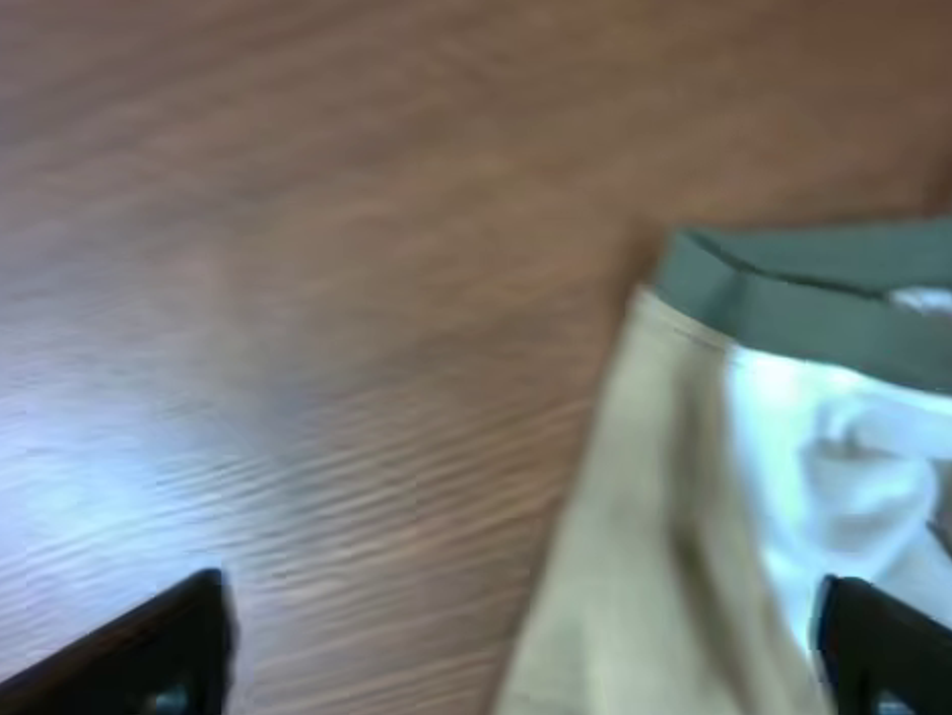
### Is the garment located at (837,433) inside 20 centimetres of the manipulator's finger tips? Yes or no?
yes

